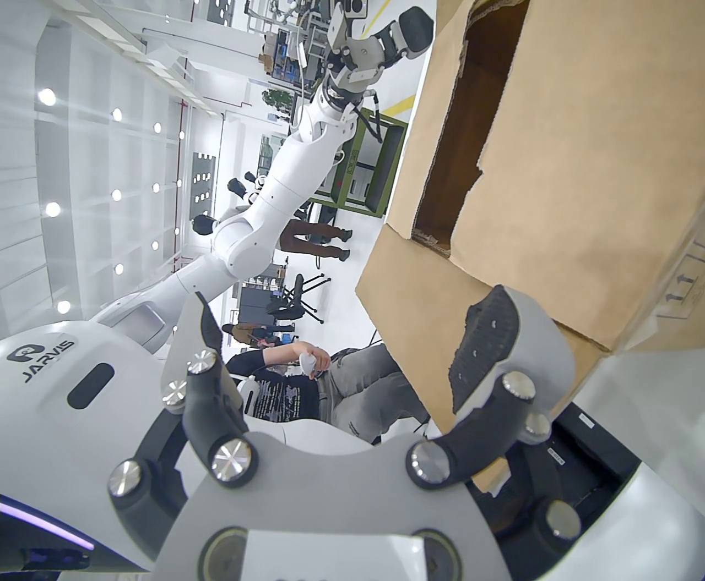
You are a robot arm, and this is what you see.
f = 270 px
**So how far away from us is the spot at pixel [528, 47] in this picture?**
16.7 centimeters

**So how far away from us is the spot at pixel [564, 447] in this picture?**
25.9 centimeters

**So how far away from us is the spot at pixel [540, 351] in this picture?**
7.2 centimeters

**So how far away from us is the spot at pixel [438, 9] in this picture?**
27.6 centimeters

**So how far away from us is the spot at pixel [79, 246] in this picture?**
426.3 centimeters

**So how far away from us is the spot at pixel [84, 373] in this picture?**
29.2 centimeters

